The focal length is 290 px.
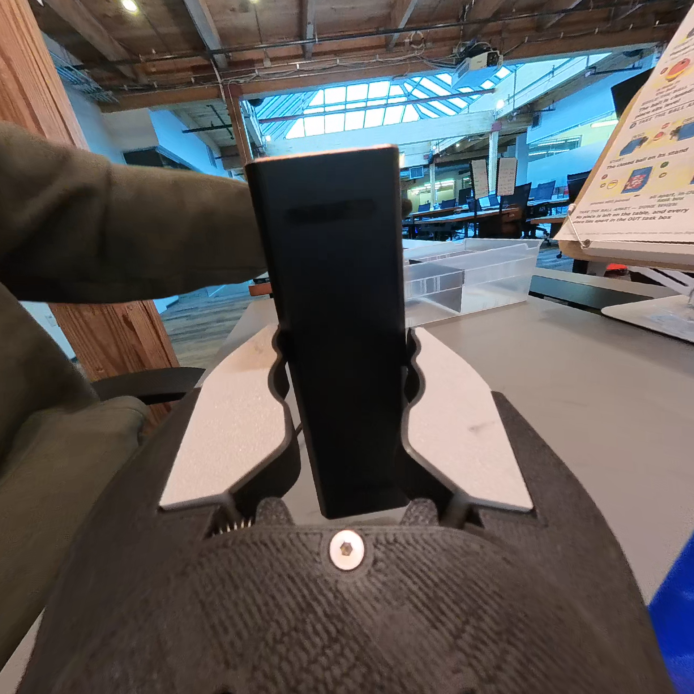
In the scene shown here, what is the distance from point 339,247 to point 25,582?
0.873 feet

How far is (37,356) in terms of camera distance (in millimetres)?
271

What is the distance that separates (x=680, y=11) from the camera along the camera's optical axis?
14.735 ft

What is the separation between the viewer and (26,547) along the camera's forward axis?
7.19 inches

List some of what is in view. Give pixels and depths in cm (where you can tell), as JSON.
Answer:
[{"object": "stand", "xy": [659, 315], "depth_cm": 37.8}, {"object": "olive fabric sleeve", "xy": [124, 218], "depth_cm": 30.9}, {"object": "matte grey table", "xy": [544, 394], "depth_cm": 27.2}, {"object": "black usb hub", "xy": [334, 320], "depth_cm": 11.4}, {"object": "clear plastic divided bin", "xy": [484, 274]}]

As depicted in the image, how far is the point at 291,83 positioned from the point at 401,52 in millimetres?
1717

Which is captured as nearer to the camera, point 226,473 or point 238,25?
point 226,473

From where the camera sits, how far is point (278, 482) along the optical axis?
0.072 metres

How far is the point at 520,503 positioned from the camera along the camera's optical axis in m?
0.061

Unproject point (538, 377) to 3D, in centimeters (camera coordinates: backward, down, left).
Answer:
(-29.9, 3.1, -19.6)

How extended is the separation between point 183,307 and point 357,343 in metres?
5.611

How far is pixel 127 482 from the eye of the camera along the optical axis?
6.4 cm

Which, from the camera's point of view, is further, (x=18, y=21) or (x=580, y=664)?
(x=18, y=21)

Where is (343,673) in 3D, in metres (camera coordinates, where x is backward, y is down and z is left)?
(-0.038, 0.043, 0.000)

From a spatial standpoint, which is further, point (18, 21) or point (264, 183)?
point (18, 21)

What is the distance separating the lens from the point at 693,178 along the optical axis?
11.32 inches

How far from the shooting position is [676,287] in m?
0.384

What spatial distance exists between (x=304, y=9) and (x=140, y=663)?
538.5 centimetres
